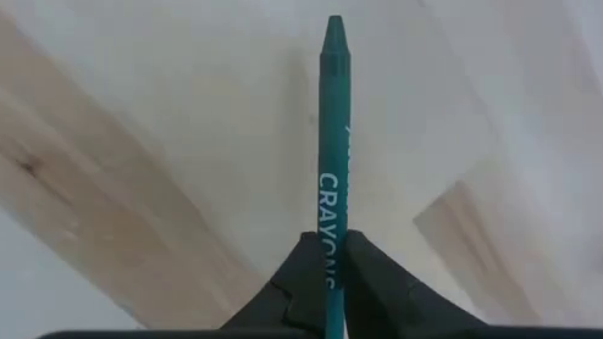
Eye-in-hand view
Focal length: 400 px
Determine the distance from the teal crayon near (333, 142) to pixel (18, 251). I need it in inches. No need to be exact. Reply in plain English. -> From the teal crayon near (333, 142) to pixel (18, 251) it is 4 inches.
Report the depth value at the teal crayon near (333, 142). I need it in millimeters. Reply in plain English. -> The teal crayon near (333, 142) is at a depth of 97 millimeters.
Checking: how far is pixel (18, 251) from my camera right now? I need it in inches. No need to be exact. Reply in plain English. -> Pixel (18, 251) sits 4 inches from the camera.
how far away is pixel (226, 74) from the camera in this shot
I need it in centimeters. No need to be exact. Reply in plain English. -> Along the camera's viewing axis, pixel (226, 74) is 12 centimeters out.
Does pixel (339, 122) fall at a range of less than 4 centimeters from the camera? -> Nope
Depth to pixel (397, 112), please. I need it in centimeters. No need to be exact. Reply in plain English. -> Pixel (397, 112) is at a depth of 13 centimeters.
